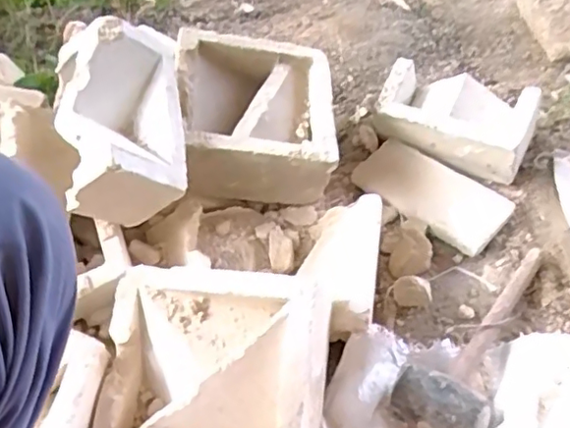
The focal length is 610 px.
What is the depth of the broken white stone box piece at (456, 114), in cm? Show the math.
Edge pixels: (377, 100), (531, 138)
Physical span: about 22.5 cm
Span in pixels = sqrt((531 - 377)^2 + (138 - 100)^2) = 159 px
Distance = focal length * physical span / span in pixels = 610 * 22.5 / 159 = 86.3 cm
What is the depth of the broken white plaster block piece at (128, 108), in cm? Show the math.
Edge pixels: (107, 15), (128, 226)
Physical span: about 23.3 cm
Span in pixels = sqrt((128 - 107)^2 + (226 - 15)^2) = 212 px
Distance = focal length * physical span / span in pixels = 610 * 23.3 / 212 = 67.0 cm
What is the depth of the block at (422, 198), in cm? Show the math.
Edge pixels: (372, 154), (497, 233)
Physical span: about 20.2 cm
Span in pixels = sqrt((497 - 372)^2 + (233 - 154)^2) = 148 px
Distance = focal length * physical span / span in pixels = 610 * 20.2 / 148 = 83.3 cm
